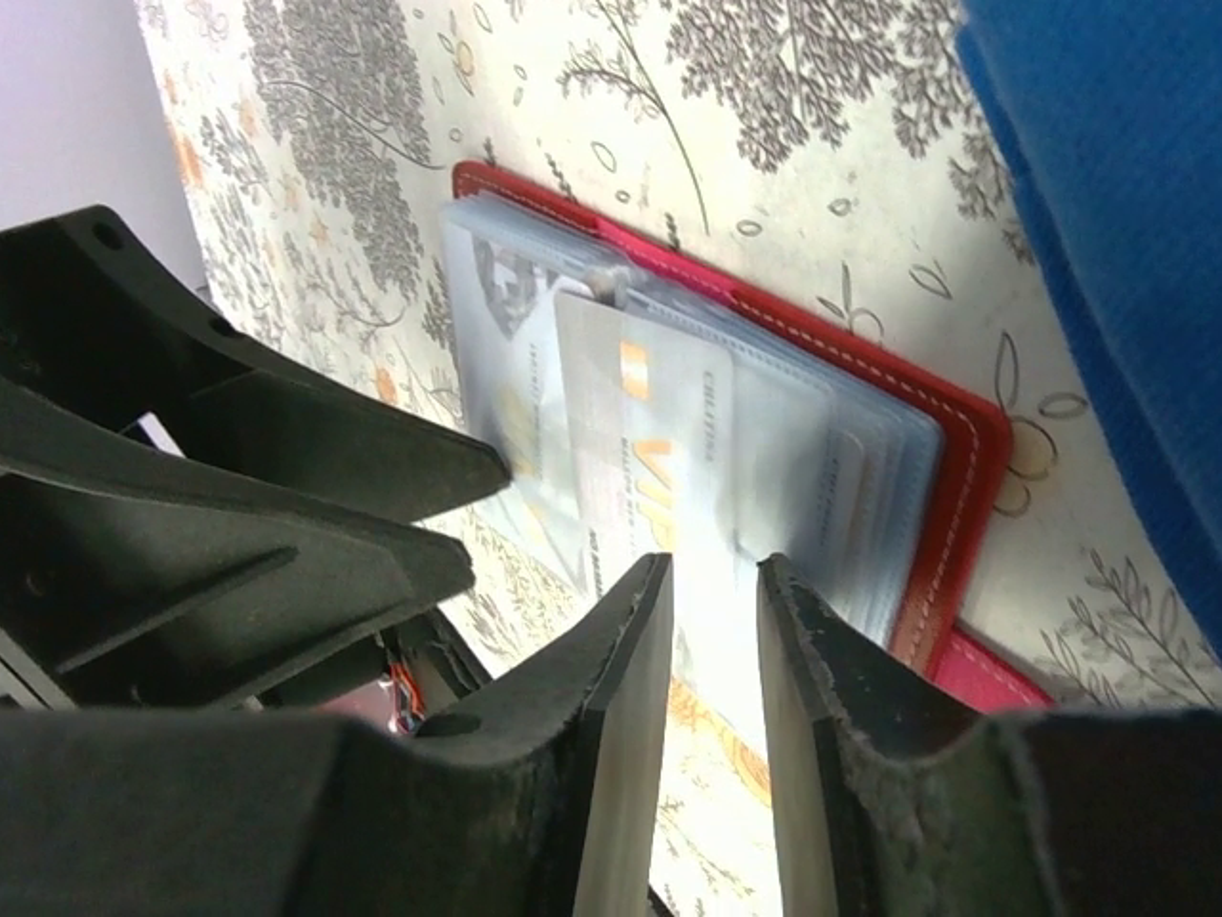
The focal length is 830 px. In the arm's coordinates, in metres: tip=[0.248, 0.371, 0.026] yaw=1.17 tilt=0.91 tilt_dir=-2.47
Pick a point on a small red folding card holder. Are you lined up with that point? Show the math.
Small red folding card holder: pixel (932, 644)
Going straight down, the gripper lands at: (769, 541)
Offset right in the picture ≈ 0.034 m
Offset up in the picture ≈ -0.007 m
Picture right, in the arm's axes = (cos(yaw), sin(yaw)) = (cos(1.17), sin(1.17)) = (0.390, 0.921)
Picture up, in the arm's axes = (-sin(yaw), cos(yaw)) = (-0.921, 0.390)
Move = offset right × picture right + offset up × picture up = 0.034 × (0.390, 0.921) + (-0.007) × (-0.921, 0.390) = (0.020, 0.029) m
Target = tip + move = (0.248, 0.371) + (0.020, 0.029) = (0.268, 0.400) m
Distance to move = √(0.020² + 0.029²) = 0.035 m
Lined up (within 0.02 m)? 0.035 ≥ 0.02, so no
